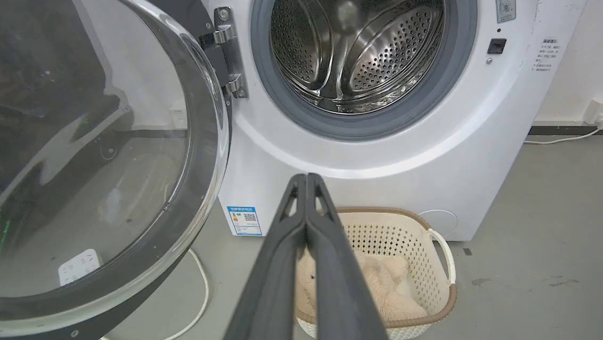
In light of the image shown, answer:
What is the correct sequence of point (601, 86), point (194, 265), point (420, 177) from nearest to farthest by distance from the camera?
1. point (420, 177)
2. point (194, 265)
3. point (601, 86)

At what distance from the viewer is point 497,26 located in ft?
1.155

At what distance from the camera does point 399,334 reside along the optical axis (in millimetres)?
443

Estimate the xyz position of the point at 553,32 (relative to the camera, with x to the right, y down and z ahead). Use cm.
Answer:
(35.2, -19.2, 32.9)

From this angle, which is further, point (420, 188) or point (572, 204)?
point (572, 204)

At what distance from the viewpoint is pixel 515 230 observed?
672mm

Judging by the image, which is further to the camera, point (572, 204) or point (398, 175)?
point (572, 204)

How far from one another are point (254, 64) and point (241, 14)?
75mm

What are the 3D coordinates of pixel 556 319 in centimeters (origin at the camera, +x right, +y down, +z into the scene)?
(53.0, 31.4, 49.6)

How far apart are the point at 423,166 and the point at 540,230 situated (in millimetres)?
478

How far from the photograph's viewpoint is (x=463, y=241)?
0.667 m

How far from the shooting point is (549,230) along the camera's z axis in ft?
2.157

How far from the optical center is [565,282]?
1.803 ft

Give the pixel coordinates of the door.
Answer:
[87,157]

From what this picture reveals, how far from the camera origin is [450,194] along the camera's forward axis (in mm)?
533

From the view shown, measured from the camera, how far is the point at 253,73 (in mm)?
442

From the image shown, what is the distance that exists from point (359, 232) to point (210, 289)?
1.223 ft

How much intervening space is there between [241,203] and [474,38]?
0.544 metres
